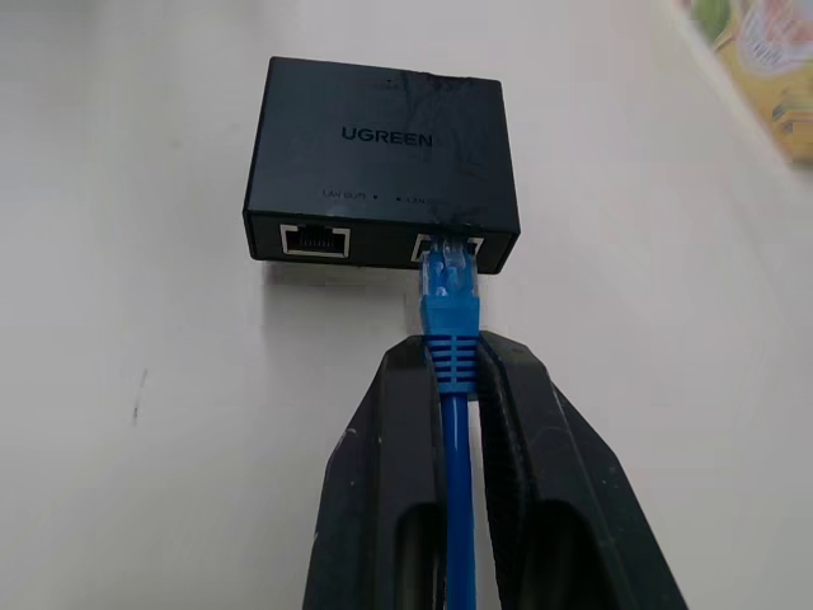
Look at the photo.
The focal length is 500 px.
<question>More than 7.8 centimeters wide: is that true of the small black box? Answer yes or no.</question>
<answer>no</answer>
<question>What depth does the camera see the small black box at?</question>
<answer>It's 10.2 centimeters away.</answer>
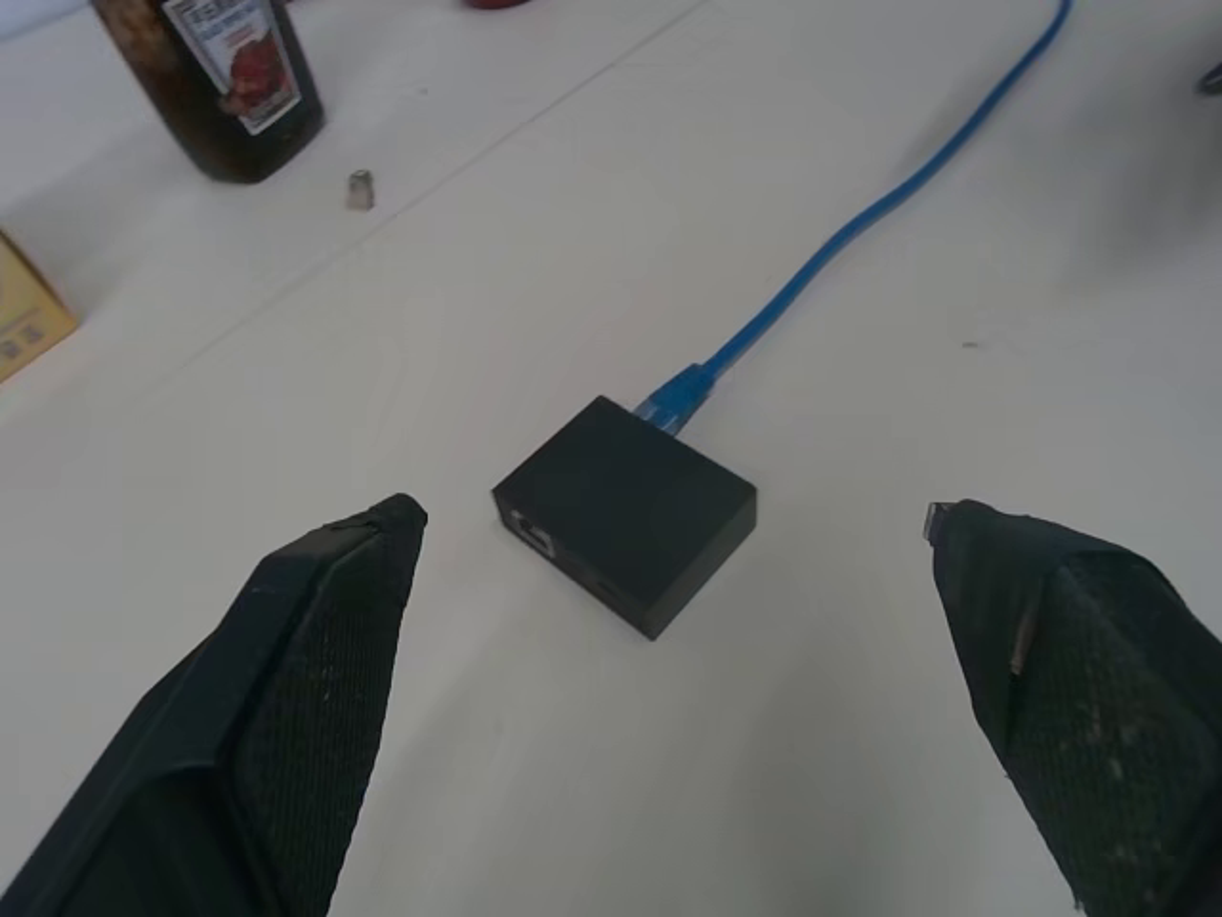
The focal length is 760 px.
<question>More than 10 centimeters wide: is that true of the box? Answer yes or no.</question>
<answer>no</answer>
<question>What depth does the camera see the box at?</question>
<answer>It's 19.3 centimeters away.</answer>
